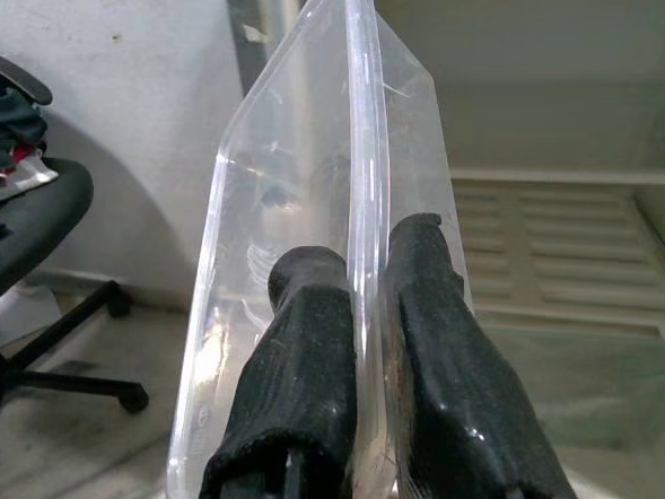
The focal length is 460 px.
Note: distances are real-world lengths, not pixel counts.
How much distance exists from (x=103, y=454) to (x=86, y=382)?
0.144 meters

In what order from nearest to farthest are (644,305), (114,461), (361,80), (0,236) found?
(361,80)
(644,305)
(0,236)
(114,461)

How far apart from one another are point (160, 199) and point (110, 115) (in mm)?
185

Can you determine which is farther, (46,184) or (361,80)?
(46,184)

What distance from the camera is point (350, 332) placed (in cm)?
6.7

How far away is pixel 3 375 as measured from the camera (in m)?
0.910

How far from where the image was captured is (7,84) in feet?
2.495

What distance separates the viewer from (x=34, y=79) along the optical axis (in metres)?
0.789

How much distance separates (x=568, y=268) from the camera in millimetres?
498

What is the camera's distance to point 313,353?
0.200 ft

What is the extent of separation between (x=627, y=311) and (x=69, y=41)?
3.040 feet

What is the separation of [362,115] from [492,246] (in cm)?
46.5

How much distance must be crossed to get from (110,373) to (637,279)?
1.018 meters

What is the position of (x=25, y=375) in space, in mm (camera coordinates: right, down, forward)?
(-631, 259, 921)

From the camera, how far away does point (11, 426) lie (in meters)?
0.934

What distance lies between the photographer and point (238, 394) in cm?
6.2

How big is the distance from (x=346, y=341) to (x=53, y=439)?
1.078 m

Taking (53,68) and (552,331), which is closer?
(552,331)

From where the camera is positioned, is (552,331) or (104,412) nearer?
(552,331)

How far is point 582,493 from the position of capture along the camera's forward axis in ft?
1.814

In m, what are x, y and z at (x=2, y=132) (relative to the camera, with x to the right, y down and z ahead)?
(-0.534, -0.189, 0.720)

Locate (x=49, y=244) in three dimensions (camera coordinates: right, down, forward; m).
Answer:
(-0.454, -0.008, 0.716)

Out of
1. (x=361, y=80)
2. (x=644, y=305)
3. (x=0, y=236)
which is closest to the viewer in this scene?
(x=361, y=80)
